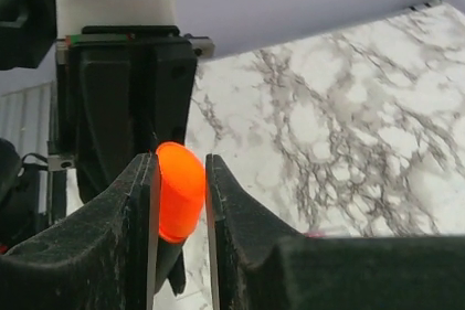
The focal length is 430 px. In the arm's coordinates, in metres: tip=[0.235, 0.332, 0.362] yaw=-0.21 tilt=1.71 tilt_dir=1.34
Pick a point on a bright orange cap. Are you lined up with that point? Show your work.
Bright orange cap: pixel (183, 177)
Spot straight below the gripper: (183, 177)
Gap right in the image ≈ 0.001 m
Gap up in the image ≈ 0.001 m
Image right, in the arm's axes = (cos(yaw), sin(yaw)) = (cos(-0.21), sin(-0.21)) = (0.978, -0.208)
Image up, in the arm's axes = (-sin(yaw), cos(yaw)) = (0.208, 0.978)
Move = gap right × image right + gap up × image up = 0.001 × (0.978, -0.208) + 0.001 × (0.208, 0.978) = (0.001, 0.001) m
New position = tip + move = (0.235, 0.332) + (0.001, 0.001) = (0.236, 0.333) m
Distance to move = √(0.001² + 0.001²) = 0.001 m
Lined up (within 0.02 m)? 0.001 < 0.02, so yes
